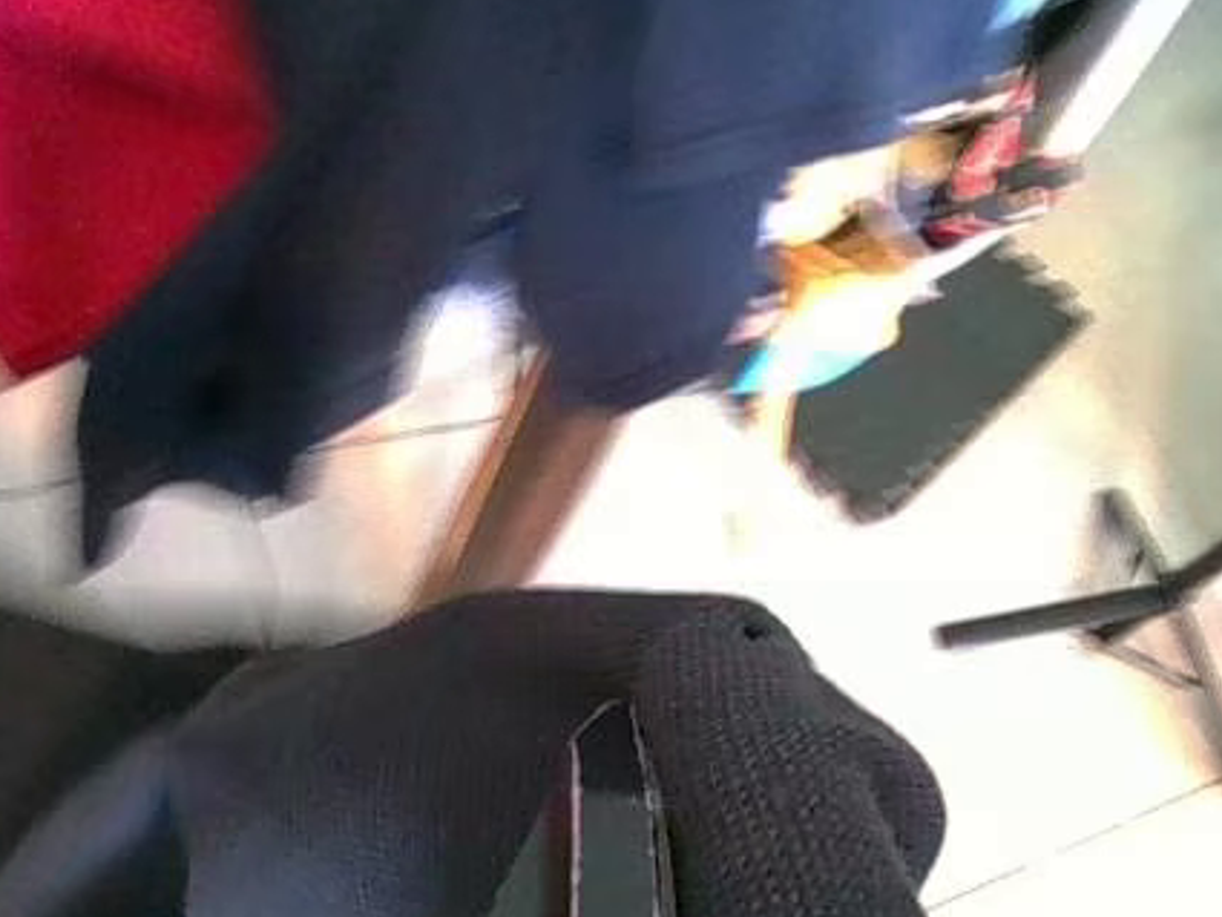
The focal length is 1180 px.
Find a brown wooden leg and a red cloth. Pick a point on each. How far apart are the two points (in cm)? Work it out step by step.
Brown wooden leg: at (516, 501), depth ≈ 64.0 cm
Red cloth: at (30, 70), depth ≈ 24.7 cm
Gap across the image ≈ 10.1 cm
Depth gap = 64.0 − 24.7 = 39.3 cm
Total distance = √(gap across the image² + depth gap²) = √(10.1² + 39.3²) = 40.6 cm
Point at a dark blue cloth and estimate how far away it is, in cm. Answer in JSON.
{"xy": [484, 50], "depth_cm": 26.3}
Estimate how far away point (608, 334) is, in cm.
37.9
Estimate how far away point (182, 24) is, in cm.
24.4
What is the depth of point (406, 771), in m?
0.125
